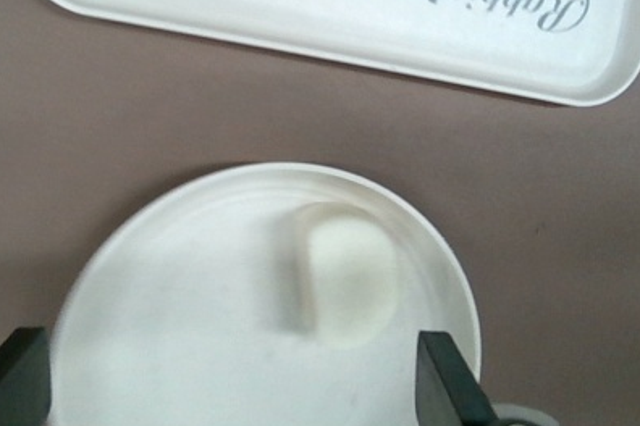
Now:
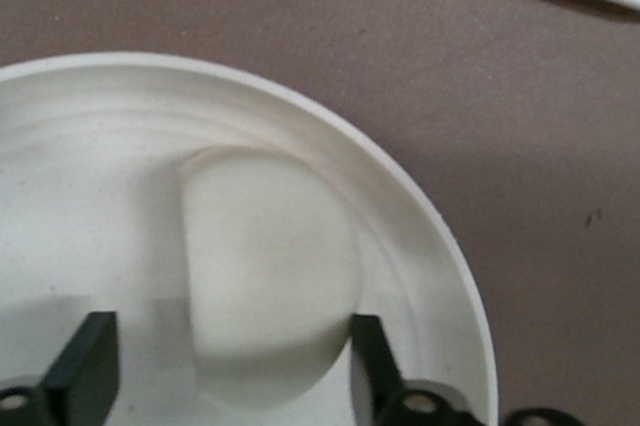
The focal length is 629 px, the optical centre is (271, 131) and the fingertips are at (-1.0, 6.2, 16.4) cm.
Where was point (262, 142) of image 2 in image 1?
[339, 200]
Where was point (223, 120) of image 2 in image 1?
[317, 189]
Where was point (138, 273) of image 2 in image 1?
[269, 277]
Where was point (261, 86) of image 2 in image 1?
[340, 172]
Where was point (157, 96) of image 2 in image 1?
[279, 179]
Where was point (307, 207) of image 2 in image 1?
[370, 239]
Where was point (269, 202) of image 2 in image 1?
[350, 238]
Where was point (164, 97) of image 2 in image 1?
[283, 180]
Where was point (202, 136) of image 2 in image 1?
[304, 198]
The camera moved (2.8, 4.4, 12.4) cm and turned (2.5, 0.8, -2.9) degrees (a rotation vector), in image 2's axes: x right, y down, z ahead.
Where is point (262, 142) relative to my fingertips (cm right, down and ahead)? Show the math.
Match in image 1: (339, 200)
Lens distortion: small
With the camera's turn undone = (339, 200) rotated by (-2.5, -0.8, 2.9) degrees = (326, 231)
Disparity in y = 231 - 142 = 89 px
Pixels from centre = 231 - 131 = 100 px
Depth = (focal length * move down - pixels from centre * move ahead) / disparity = (629 * 4.4 - 100 * 12.4) / 89 = (2767.6 - 1240) / 89 = 1527.6 / 89 = 17.2 cm
Right of the camera = (x - centre x) * depth / focal length = (262 - 271) * 17.2 / 629 = -0.2 cm
Down from the camera = (y - centre y) * depth / focal length = (142 - 131) * 17.2 / 629 = 0.3 cm
Offset = (right, down, depth) - fingertips = (-0.2, 0.3, 17.2) - (-1.0, 6.2, 16.4) = (0.8, -5.9, 0.8) cm
If I closed now, would that point be between the fingertips? no
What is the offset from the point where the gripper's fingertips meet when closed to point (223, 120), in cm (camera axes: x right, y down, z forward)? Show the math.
Match in image 1: (317, 189)
Lens distortion: small
With the camera's turn undone = (317, 189) rotated by (-2.5, -0.8, 2.9) degrees = (305, 219)
Disparity in y = 219 - 120 = 99 px
Pixels from centre = 219 - 131 = 88 px
Depth = (focal length * move down - pixels from centre * move ahead) / disparity = (629 * 4.4 - 88 * 12.4) / 99 = (2767.6 - 1091.2) / 99 = 1676.4 / 99 = 16.9 cm
Right of the camera = (x - centre x) * depth / focal length = (223 - 271) * 16.9 / 629 = -1.3 cm
Down from the camera = (y - centre y) * depth / focal length = (120 - 131) * 16.9 / 629 = -0.3 cm
Offset = (right, down, depth) - fingertips = (-1.3, -0.3, 16.9) - (-1.0, 6.2, 16.4) = (-0.3, -6.5, 0.5) cm
If I closed now, would that point be between the fingertips? no
